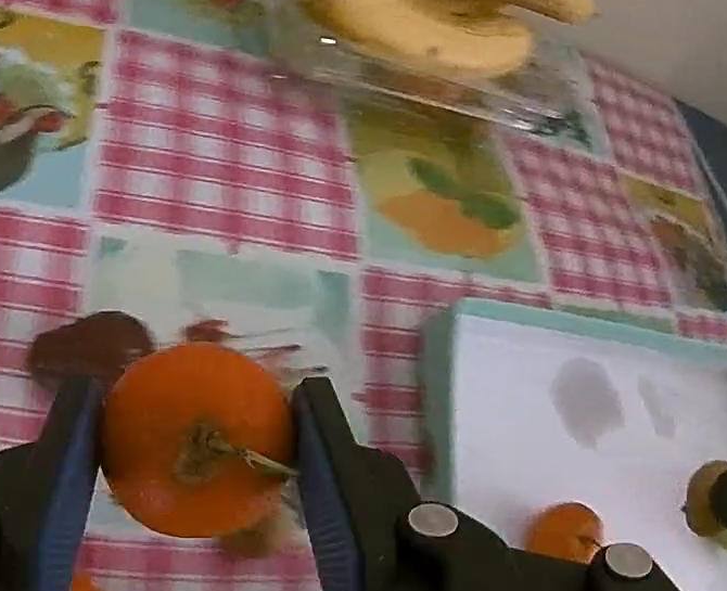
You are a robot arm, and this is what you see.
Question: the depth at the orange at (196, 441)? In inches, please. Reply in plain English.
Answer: The camera is 4.1 in from the orange at (196, 441).

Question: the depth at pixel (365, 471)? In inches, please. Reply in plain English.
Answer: The camera is 3.6 in from pixel (365, 471).

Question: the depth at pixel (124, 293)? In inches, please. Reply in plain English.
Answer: The camera is 10.0 in from pixel (124, 293).

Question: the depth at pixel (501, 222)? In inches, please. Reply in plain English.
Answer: The camera is 14.8 in from pixel (501, 222).

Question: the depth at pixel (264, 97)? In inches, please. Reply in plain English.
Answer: The camera is 13.2 in from pixel (264, 97).

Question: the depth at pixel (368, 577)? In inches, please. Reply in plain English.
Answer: The camera is 2.9 in from pixel (368, 577).

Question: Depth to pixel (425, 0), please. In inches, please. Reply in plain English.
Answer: The depth is 13.4 in.

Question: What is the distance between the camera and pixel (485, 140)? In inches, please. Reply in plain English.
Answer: I'd estimate 16.3 in.

